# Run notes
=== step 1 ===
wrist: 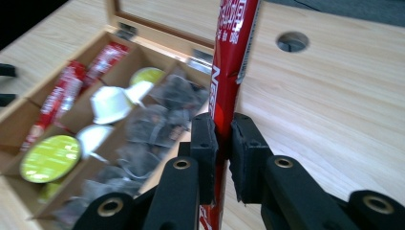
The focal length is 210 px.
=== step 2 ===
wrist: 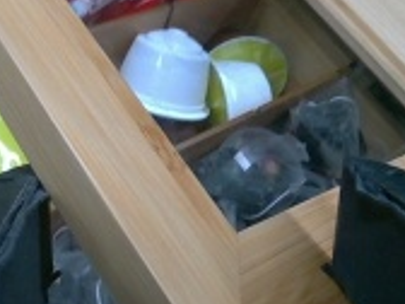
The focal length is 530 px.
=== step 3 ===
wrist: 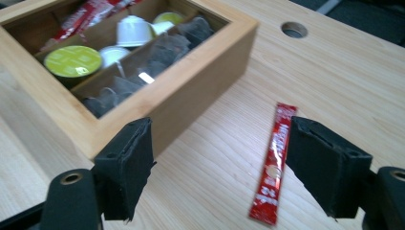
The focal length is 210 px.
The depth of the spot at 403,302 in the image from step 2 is 8.1 cm.
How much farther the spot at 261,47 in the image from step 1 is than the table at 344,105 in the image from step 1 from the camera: 7.5 cm.
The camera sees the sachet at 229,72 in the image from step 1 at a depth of 8.0 cm.
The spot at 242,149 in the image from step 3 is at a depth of 25.0 cm.
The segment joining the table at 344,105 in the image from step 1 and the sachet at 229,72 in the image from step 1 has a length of 24.7 cm.
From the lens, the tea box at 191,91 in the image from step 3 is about 21.2 cm away.
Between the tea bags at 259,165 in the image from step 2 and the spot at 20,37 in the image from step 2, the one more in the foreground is the spot at 20,37 in the image from step 2.
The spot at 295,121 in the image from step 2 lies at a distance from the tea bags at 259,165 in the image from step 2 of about 2.9 cm.
